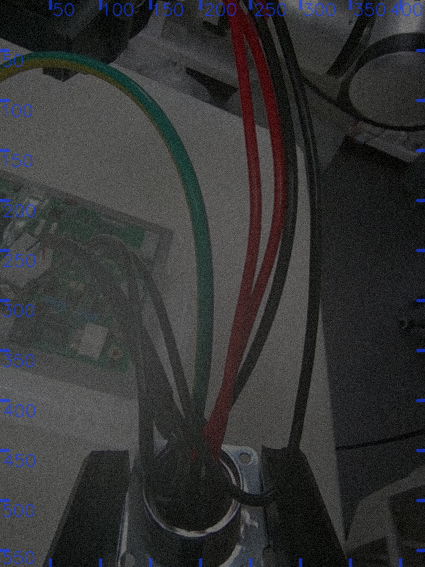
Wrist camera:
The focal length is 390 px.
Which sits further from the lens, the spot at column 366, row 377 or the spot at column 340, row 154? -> spot at column 340, row 154
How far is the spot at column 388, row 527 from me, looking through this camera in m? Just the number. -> 0.31
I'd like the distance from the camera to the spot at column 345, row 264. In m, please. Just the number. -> 1.86
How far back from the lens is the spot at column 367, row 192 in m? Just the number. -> 2.39
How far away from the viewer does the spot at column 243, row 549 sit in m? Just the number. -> 0.09
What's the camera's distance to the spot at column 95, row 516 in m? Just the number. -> 0.08
